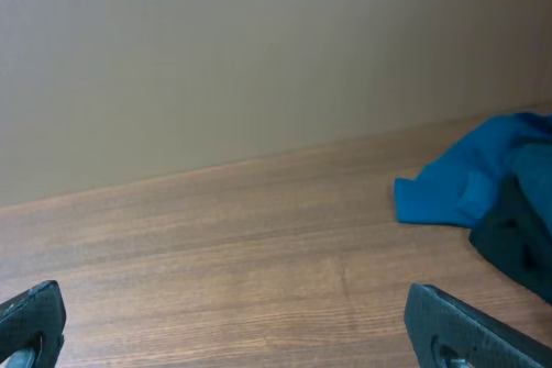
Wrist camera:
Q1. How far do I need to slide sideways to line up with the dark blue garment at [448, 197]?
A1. It's 23.2 cm to the right.

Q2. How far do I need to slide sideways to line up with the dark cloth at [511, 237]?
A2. It's 23.8 cm to the right.

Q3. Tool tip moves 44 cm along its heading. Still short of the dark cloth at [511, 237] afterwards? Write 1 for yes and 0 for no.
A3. 0

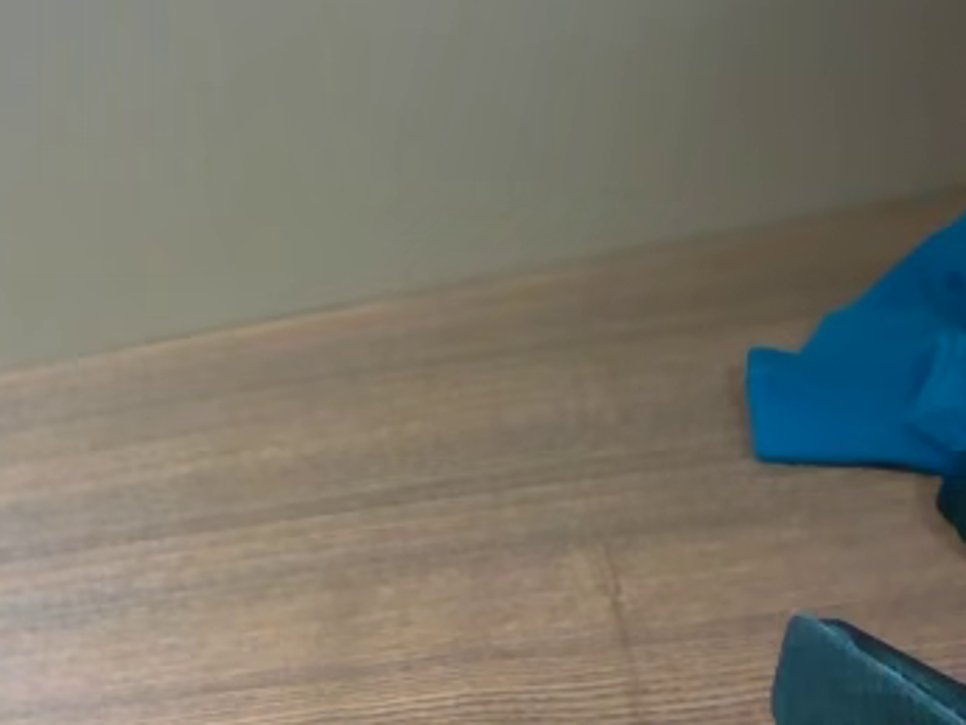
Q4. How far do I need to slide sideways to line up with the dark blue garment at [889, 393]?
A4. It's 23.4 cm to the right.

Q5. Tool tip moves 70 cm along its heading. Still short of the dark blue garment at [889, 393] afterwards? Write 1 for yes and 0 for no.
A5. 0

